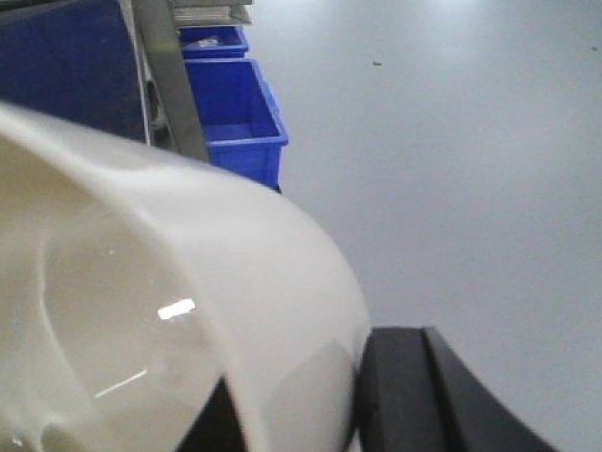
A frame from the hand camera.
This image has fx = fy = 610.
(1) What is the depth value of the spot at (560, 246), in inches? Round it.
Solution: 54in
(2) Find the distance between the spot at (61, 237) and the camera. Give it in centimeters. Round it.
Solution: 17cm
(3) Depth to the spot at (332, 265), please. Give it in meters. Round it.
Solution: 0.12m
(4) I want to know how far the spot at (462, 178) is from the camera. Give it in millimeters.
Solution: 1698mm
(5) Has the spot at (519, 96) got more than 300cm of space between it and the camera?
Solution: no
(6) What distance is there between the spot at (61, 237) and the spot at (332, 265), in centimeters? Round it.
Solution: 8cm
